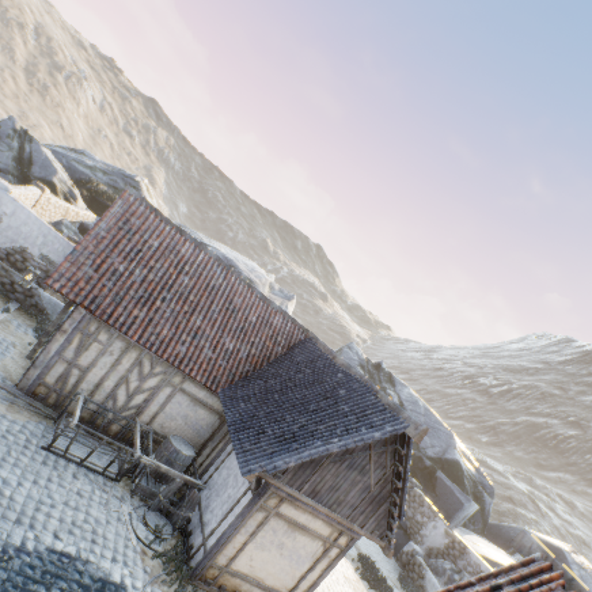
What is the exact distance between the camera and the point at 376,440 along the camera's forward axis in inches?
386

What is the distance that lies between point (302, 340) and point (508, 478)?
4501 cm

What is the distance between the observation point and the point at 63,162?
2912 centimetres

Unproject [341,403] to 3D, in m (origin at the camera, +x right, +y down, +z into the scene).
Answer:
(1.15, 2.80, 10.78)

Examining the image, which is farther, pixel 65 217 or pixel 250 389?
pixel 65 217

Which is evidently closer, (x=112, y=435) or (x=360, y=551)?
(x=112, y=435)

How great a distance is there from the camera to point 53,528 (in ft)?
26.3

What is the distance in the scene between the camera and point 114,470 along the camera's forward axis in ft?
35.5

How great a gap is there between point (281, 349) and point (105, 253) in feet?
20.9

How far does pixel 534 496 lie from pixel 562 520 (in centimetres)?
383

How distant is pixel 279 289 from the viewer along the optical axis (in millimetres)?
35051

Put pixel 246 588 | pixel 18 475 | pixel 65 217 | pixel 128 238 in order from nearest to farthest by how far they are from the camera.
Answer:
pixel 18 475 → pixel 246 588 → pixel 128 238 → pixel 65 217

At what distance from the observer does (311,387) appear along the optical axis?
1208 cm

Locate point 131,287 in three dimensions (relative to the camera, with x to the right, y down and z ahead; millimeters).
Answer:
(-4638, -160, 12320)

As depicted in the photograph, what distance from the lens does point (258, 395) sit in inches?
476

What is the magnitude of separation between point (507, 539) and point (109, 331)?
2762cm

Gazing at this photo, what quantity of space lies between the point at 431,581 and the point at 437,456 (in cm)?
885

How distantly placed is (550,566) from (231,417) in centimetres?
745

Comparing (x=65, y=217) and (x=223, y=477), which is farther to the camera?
(x=65, y=217)

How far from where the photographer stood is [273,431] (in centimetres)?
1012

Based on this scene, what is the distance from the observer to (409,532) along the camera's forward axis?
68.3ft

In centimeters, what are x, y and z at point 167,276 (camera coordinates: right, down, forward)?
(-389, -50, 1333)

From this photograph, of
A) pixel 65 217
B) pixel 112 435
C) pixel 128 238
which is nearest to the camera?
pixel 112 435
